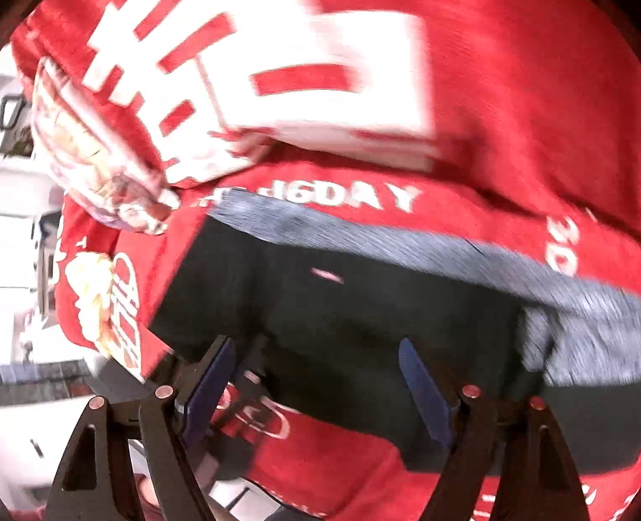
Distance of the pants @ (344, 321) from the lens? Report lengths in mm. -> 230 mm
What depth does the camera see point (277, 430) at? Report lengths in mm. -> 251 mm
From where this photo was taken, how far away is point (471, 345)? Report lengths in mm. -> 192 mm
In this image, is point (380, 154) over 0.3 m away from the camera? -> no
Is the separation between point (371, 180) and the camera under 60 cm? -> yes
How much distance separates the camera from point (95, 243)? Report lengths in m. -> 0.50 m
